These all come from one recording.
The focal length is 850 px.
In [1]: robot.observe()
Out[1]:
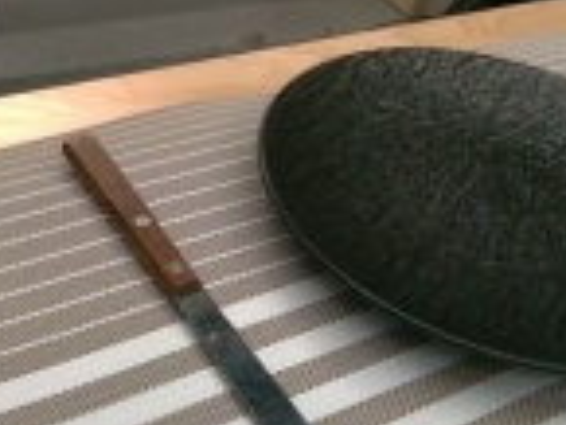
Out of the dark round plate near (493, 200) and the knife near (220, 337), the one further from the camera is the dark round plate.
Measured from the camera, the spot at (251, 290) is 13.0 inches away.
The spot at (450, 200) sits 15.0 inches from the camera.
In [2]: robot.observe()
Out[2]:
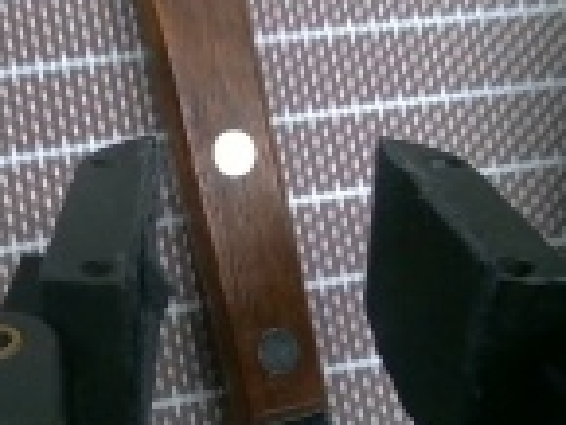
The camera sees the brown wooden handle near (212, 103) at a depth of 4.6 inches.
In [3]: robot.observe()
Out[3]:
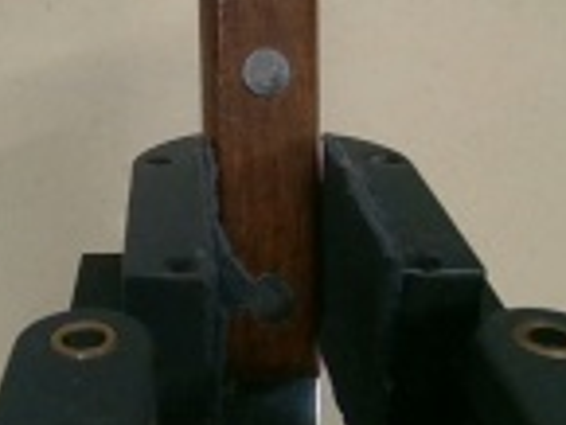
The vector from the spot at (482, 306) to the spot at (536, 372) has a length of 0.4 inches.
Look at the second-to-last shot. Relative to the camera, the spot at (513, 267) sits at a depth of 3.0 inches.
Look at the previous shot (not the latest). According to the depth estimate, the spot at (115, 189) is 3.5 inches from the camera.
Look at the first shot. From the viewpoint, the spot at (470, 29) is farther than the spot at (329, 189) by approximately 8.4 inches.
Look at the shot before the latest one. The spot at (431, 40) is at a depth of 5.5 inches.
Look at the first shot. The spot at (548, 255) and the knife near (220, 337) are 5.7 inches apart.
